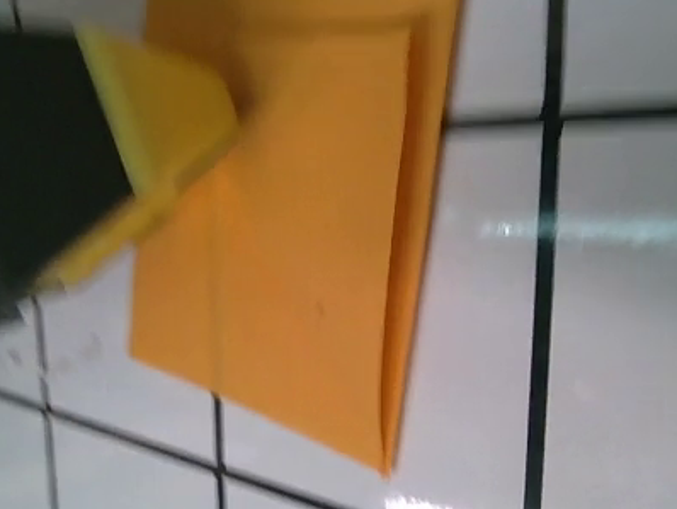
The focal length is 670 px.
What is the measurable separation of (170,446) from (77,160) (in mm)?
117

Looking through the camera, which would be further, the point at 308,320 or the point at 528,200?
the point at 308,320

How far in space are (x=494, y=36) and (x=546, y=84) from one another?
0.016 meters

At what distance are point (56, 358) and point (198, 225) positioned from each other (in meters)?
0.099

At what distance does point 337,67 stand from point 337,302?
0.058 m

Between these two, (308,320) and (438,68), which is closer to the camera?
(438,68)

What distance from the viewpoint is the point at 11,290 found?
13.3cm

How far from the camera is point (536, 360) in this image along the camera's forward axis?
0.143 metres

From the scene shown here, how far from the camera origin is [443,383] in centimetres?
15.7

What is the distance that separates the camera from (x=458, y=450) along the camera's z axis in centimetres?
15.6

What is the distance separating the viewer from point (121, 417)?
9.28 inches

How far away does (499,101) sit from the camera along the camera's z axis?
14.5 cm

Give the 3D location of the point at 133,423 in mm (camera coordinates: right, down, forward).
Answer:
(-72, 59, 232)

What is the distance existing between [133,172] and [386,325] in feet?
0.226

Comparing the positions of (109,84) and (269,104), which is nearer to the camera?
(109,84)

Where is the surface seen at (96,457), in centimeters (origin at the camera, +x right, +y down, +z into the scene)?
(-9.2, 7.7, 24.8)

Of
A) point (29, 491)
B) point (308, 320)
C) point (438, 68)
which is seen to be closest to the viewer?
point (438, 68)

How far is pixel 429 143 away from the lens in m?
0.155

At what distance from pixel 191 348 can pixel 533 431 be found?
0.110m

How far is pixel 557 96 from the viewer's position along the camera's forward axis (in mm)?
138

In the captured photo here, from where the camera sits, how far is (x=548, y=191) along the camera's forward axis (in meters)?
0.140

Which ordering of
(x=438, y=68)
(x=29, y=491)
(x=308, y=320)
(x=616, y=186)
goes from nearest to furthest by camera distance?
(x=616, y=186) → (x=438, y=68) → (x=308, y=320) → (x=29, y=491)

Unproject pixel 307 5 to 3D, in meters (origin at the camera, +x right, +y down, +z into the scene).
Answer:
(-0.008, -0.061, 0.173)
